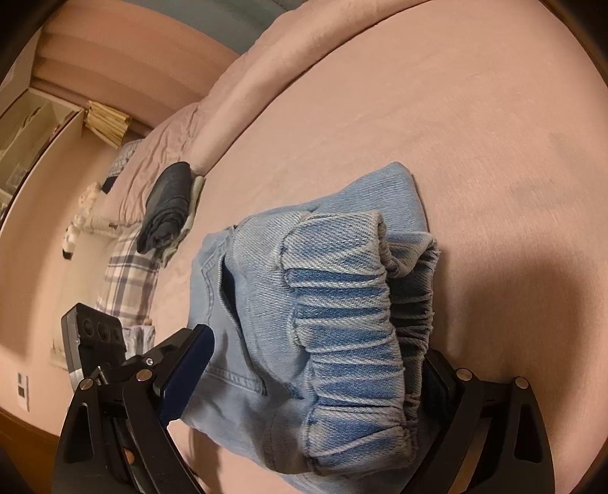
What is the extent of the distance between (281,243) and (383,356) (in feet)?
0.160

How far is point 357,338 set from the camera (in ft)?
0.223

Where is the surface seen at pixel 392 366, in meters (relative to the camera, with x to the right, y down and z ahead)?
(0.029, 0.034, 0.065)

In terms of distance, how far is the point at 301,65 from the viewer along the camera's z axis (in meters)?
0.358

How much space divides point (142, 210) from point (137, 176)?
198 mm

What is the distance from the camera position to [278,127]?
1.168 feet

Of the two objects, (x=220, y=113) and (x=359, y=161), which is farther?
(x=220, y=113)

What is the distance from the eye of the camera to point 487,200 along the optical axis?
0.310 feet

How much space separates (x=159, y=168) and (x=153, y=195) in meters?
0.391

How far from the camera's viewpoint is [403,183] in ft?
0.421

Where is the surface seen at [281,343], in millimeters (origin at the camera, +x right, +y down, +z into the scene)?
(-7, 31, 84)

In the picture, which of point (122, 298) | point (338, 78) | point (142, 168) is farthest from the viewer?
point (142, 168)

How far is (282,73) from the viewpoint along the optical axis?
14.85 inches

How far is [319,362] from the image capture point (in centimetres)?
7.1

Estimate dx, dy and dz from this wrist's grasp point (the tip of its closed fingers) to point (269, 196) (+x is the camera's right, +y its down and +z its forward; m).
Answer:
(-0.039, -0.113, 0.149)

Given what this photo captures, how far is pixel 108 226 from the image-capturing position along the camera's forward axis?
0.874m

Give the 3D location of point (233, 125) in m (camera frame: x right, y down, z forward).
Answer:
(-0.168, -0.331, 0.504)

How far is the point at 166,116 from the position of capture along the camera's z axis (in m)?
1.198

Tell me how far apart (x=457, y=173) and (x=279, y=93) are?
47.1 cm

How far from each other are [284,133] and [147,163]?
0.930 m

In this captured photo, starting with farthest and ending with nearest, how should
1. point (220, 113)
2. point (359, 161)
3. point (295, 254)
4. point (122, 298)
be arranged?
point (122, 298), point (220, 113), point (359, 161), point (295, 254)

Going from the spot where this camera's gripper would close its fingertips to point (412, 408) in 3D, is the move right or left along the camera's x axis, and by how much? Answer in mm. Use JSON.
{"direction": "right", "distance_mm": 42}

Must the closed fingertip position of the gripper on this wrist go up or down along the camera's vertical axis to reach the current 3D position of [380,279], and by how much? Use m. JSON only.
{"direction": "up", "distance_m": 0.031}

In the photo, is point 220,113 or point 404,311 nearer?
point 404,311

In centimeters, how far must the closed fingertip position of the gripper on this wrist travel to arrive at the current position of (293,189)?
15.9

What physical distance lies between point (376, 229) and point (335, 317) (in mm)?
29

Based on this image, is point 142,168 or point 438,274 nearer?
point 438,274
